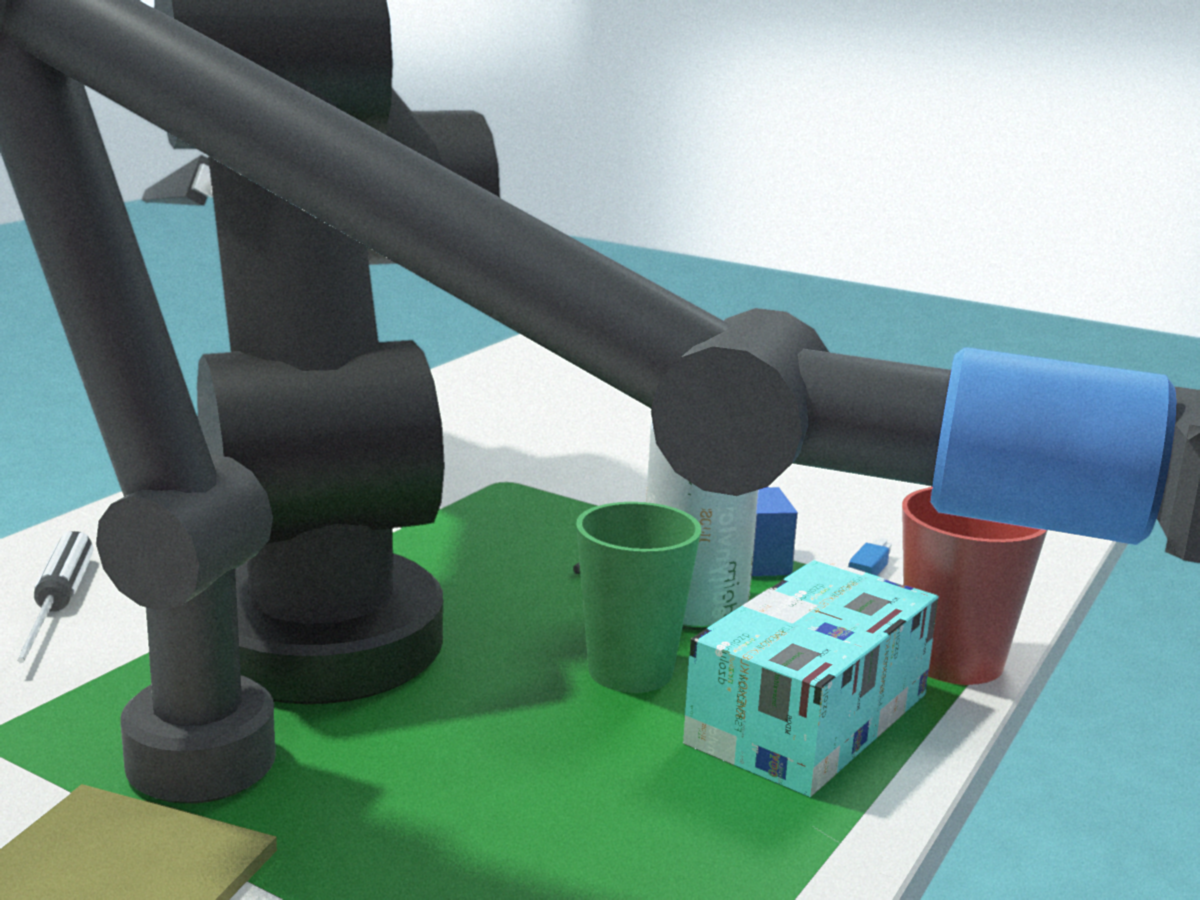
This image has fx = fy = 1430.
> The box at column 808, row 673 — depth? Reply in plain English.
That's 68.1 centimeters.
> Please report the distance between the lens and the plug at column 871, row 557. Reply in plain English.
Maybe 92.8 centimeters.
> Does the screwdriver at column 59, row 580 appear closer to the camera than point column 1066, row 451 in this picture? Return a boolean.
False
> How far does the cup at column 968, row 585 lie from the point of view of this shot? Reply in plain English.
Close to 77.3 centimeters.
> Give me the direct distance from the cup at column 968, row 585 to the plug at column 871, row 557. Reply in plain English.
15.6 centimeters or so.
